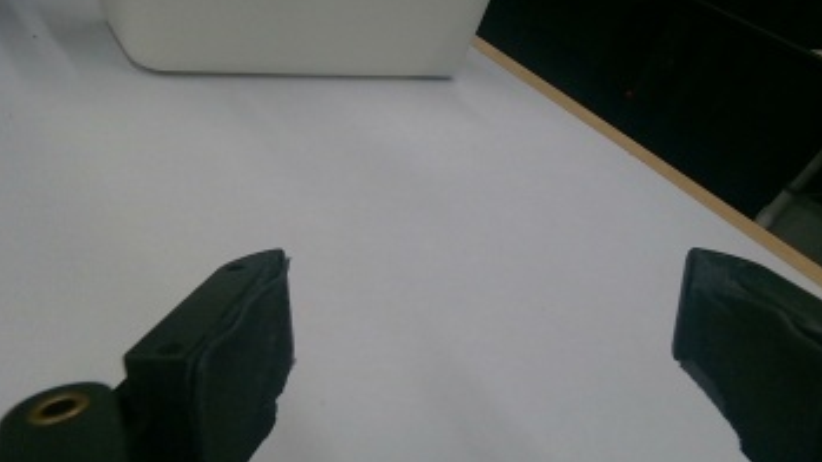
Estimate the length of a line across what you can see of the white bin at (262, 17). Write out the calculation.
Actual span ~ 26.1 cm
Opposite edges: (109, 18), (479, 18)
Span in the image = 479 - 109 = 370 px
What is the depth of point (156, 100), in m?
0.29
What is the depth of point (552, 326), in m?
0.25
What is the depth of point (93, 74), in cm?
28.7
